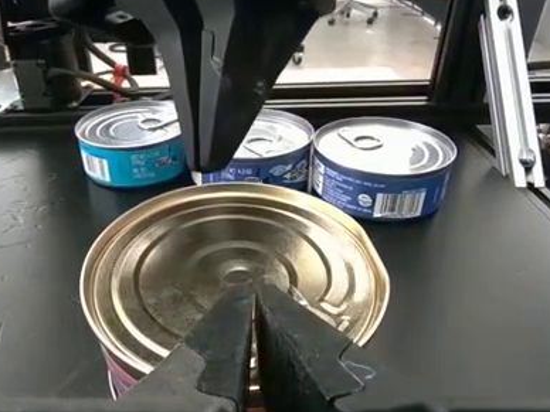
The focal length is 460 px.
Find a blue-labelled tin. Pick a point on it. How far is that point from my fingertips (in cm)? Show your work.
Where the fingertips would meet: at (253, 304), depth ~ 11.0 cm
Blue-labelled tin: at (384, 157), depth ~ 27.6 cm
Forward = object depth - fingertip depth = 27.6 - 11.0 = 16.6 cm
Right of the fingertips ~ 9.5 cm
Down from the fingertips ~ -5.9 cm
Straight-line distance = sqrt(forward**2 + right**2 + down**2) = sqrt(16.6**2 + 9.5**2 + (-5.9)**2) = 20.0 cm
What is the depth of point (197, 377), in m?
0.06
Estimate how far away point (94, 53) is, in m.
0.42
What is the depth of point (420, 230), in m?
0.27
